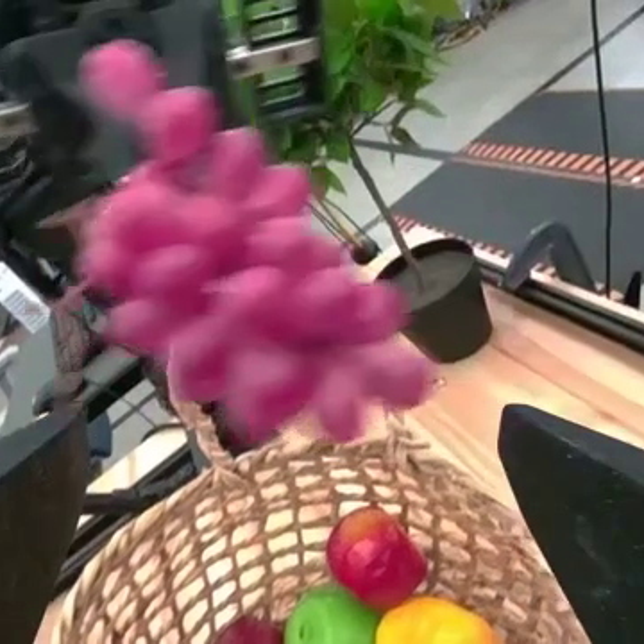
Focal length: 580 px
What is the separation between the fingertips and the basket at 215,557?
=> ~34.8 centimetres.
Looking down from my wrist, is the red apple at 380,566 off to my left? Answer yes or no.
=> No.
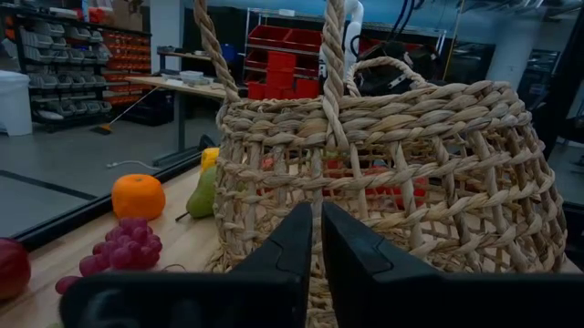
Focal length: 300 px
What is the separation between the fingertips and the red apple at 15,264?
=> ~33.7 centimetres.
